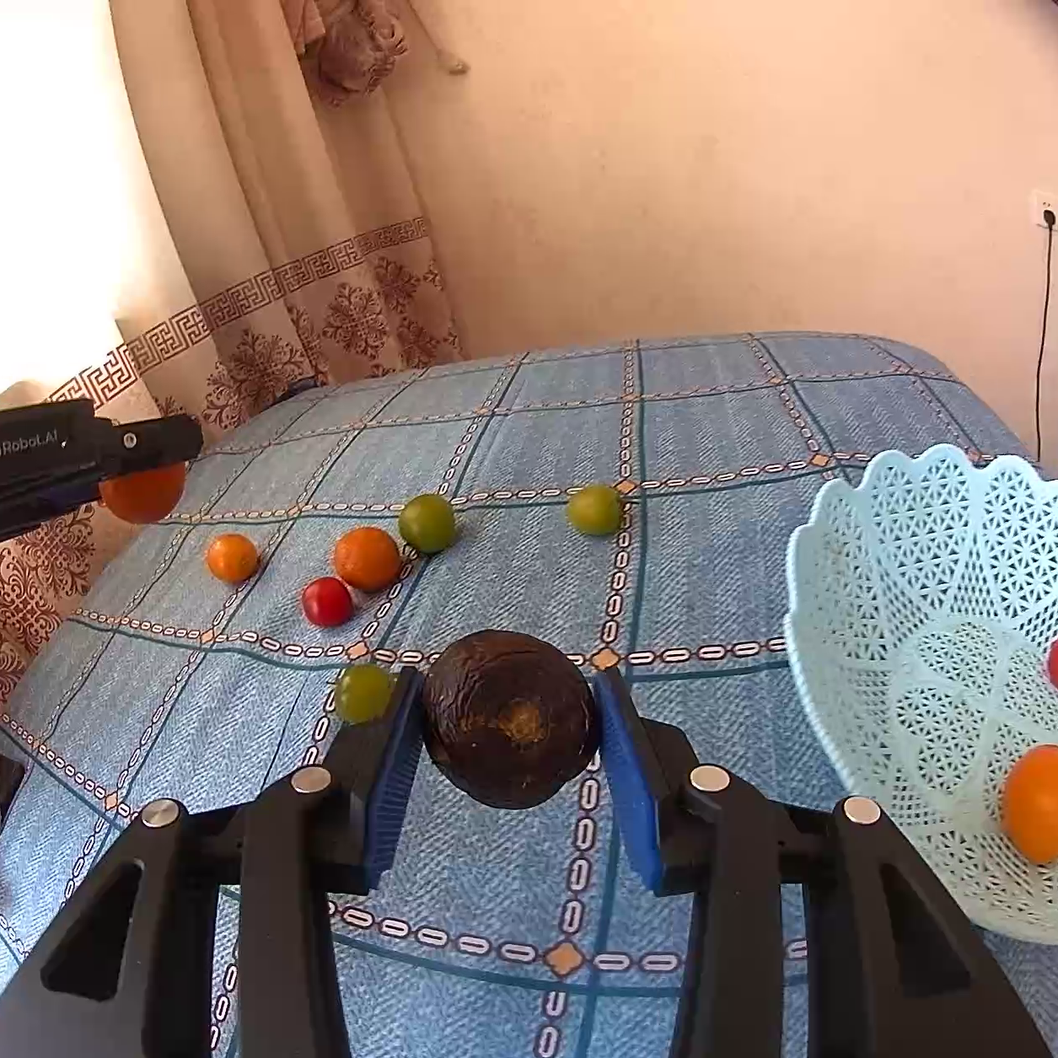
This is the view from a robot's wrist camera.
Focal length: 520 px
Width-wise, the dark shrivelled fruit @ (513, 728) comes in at 0.04 meters.
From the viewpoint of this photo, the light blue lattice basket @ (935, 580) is 0.18 meters away.
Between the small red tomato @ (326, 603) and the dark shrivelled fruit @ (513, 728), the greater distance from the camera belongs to the small red tomato.
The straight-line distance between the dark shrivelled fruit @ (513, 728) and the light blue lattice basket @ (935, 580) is 0.21 meters.
